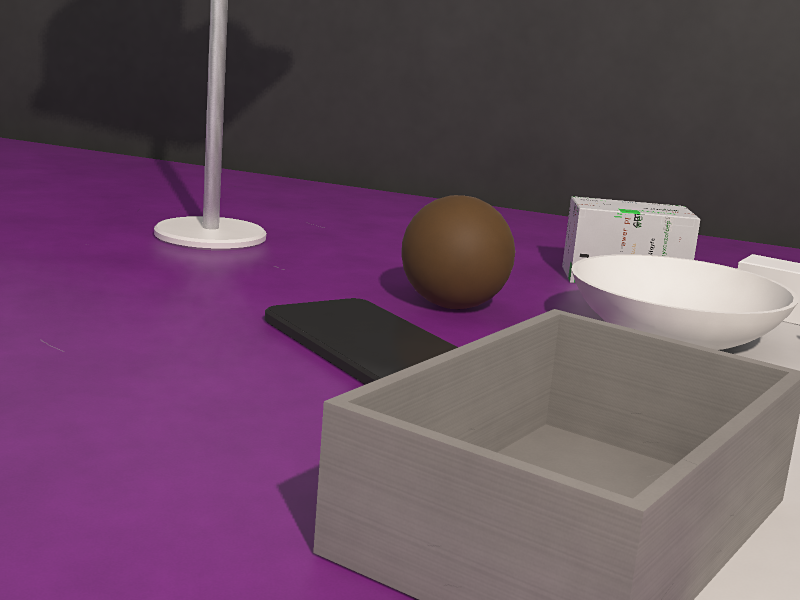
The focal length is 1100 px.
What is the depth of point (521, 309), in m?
0.72
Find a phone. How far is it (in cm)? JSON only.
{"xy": [357, 336], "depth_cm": 60.7}
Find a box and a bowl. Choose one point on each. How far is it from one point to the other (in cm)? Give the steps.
Box: at (627, 230), depth ~ 78.7 cm
Bowl: at (683, 292), depth ~ 73.1 cm
Gap across the image ~ 5.2 cm
Depth gap = 78.7 - 73.1 = 5.6 cm
Straight-line distance = sqrt(gap across the image**2 + depth gap**2) = sqrt(5.2**2 + 5.6**2) = 7.6 cm
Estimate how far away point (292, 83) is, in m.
1.14
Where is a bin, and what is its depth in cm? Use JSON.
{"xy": [569, 424], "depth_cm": 50.8}
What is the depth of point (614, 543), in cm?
31.7
